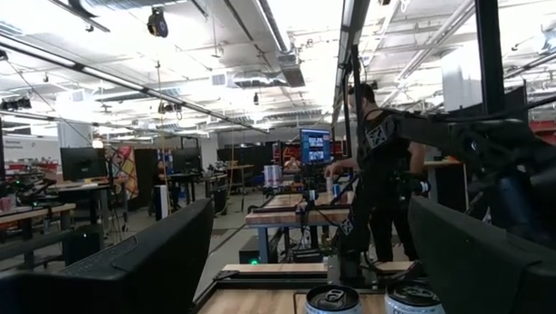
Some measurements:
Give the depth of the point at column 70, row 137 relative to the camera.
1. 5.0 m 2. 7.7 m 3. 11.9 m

1. 5.0 m

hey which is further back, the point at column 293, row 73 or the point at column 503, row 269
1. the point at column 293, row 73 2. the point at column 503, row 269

1. the point at column 293, row 73

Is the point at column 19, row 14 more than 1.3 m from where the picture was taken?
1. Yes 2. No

1. Yes

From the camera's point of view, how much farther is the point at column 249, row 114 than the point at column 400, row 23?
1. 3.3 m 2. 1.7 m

2. 1.7 m

